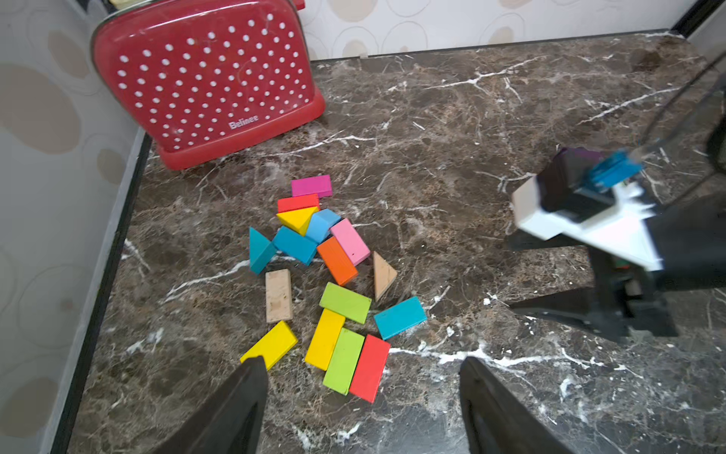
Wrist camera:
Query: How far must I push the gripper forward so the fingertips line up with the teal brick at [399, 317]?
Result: 6.6 in
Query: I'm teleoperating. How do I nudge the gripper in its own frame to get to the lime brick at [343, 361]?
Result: 0.7 in left, then 6.8 in down, then 5.2 in forward
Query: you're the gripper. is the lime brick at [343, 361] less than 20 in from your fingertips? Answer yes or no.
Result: yes
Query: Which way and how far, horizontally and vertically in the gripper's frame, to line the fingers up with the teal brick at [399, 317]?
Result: 1.9 in right, then 5.7 in down
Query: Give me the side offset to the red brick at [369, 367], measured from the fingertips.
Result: 0.5 in right
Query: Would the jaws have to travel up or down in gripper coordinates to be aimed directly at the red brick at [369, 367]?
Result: down
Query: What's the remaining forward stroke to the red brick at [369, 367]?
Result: 5.0 in
